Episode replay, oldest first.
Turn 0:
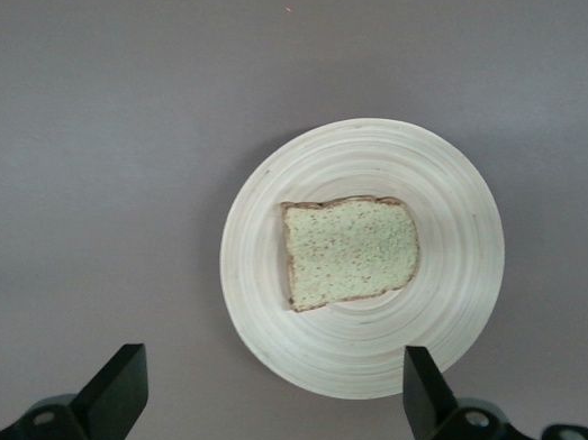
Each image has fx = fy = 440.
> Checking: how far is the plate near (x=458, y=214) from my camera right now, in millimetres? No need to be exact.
473
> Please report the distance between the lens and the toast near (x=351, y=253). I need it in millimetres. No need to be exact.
467
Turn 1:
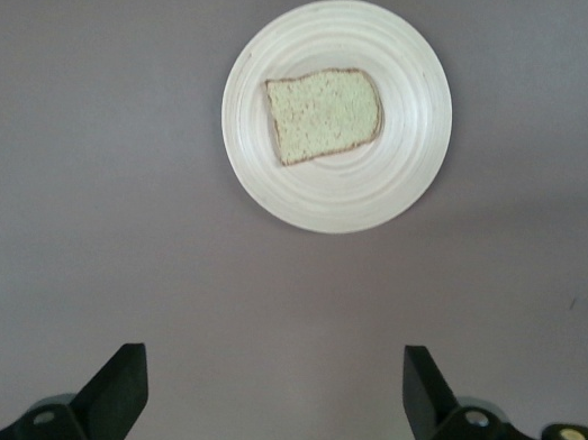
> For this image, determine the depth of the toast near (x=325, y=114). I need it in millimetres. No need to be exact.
578
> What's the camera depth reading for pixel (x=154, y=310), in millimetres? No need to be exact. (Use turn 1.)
690
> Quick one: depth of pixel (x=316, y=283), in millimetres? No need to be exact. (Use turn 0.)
467
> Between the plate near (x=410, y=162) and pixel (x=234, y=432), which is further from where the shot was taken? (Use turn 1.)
pixel (x=234, y=432)
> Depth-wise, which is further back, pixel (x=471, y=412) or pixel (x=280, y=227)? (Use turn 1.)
pixel (x=280, y=227)
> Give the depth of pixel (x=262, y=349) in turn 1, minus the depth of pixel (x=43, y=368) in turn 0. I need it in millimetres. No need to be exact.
198
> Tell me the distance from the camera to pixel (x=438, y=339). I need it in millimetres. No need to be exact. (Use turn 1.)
653
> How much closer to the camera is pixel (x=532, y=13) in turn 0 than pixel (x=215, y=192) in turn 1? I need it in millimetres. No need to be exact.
174
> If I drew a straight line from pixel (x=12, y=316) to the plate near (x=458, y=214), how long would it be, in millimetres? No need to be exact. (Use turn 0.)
496
